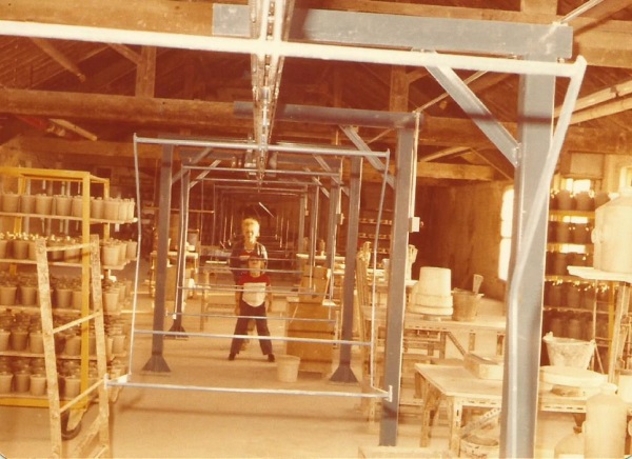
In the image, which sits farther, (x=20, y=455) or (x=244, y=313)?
(x=244, y=313)

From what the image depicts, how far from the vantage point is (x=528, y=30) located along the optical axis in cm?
257

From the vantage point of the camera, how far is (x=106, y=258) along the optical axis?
6.56 m

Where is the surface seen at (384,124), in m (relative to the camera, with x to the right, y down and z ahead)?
(0.47, -0.72, 4.68)

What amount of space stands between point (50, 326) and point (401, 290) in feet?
7.61

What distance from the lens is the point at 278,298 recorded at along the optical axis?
48.2ft

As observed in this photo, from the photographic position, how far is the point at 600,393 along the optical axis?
359 centimetres

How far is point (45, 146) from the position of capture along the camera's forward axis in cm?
1374

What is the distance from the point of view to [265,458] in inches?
202

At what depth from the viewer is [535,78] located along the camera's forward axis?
2.61m

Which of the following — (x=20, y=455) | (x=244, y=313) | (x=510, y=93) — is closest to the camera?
(x=20, y=455)

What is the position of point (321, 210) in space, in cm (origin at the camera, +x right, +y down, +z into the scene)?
(18, -62, 2178)

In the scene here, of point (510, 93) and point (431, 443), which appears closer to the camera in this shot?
point (431, 443)

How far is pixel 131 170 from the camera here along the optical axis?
20.9m

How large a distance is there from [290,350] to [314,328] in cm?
41

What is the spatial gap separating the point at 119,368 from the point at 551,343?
4.14m

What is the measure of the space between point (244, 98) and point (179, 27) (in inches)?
446

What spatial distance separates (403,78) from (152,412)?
5404 millimetres

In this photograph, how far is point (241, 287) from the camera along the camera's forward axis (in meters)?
8.20

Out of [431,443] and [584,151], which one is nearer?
[431,443]

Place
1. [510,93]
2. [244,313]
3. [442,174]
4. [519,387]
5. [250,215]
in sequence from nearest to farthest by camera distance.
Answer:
[519,387] < [244,313] < [510,93] < [442,174] < [250,215]

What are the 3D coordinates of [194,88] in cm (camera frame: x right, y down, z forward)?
(-250, -289, 1408)

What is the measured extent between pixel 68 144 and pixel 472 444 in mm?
11269
